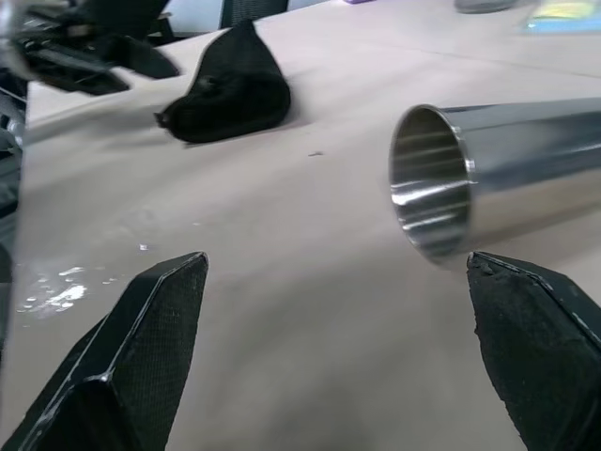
The point at (569,188) and the point at (552,282) differ in depth, and the closer of them is the point at (552,282).
Measured from the camera, the point at (351,253) is 0.164 m away.
Relative to the camera, the point at (80,66) sits at a depth of 0.285 m.
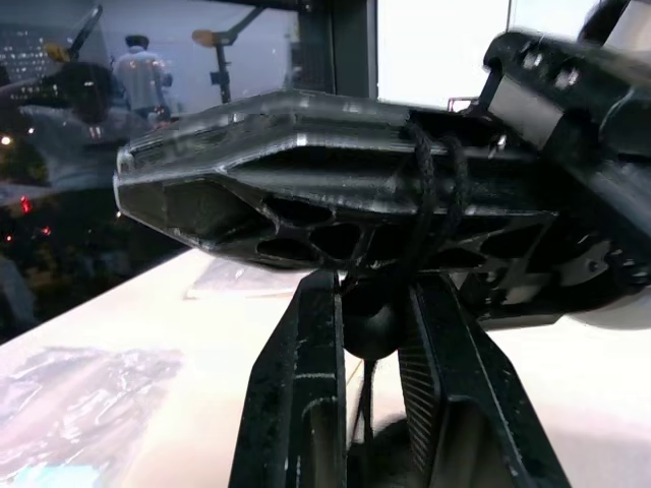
The point at (273,390) and the point at (544,47) differ in depth, and the closer of them is the point at (273,390).
Measured from the camera, the point at (436,446) is 0.063 m away.
Relative to the camera, the point at (576,250) sits at a depth of 0.088 m.
